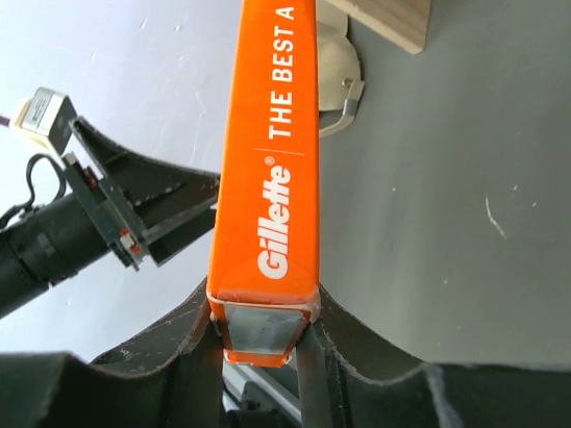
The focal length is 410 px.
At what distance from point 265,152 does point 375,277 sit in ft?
1.123

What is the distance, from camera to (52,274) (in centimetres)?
29.0

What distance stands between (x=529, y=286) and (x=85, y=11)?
0.705 m

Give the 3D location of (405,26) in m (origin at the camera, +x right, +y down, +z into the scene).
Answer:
(0.127, -0.198, 0.435)

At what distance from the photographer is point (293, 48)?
0.396 ft

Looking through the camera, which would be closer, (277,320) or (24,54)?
(277,320)

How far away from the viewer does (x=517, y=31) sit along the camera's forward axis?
35.5 centimetres

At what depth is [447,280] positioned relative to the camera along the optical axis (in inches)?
13.69

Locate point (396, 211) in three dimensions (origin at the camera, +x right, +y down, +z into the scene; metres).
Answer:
(0.113, -0.002, 0.420)

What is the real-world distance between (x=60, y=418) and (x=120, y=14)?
760mm

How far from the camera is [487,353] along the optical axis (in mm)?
302

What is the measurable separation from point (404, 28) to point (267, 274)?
424 millimetres

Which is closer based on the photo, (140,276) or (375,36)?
(375,36)

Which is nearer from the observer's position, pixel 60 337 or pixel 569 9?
pixel 569 9

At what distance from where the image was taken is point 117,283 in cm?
68.0

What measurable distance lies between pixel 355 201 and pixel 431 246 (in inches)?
5.04

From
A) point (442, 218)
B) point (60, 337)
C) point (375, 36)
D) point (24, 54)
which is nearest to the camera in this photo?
point (442, 218)

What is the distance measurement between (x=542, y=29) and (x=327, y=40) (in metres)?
0.255

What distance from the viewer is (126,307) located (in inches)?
27.14

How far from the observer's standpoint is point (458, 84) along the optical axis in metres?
0.394

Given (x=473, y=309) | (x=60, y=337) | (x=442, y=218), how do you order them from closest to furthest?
(x=473, y=309) < (x=442, y=218) < (x=60, y=337)

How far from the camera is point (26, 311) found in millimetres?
616

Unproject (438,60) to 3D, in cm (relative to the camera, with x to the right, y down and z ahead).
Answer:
(15.7, -15.8, 42.6)
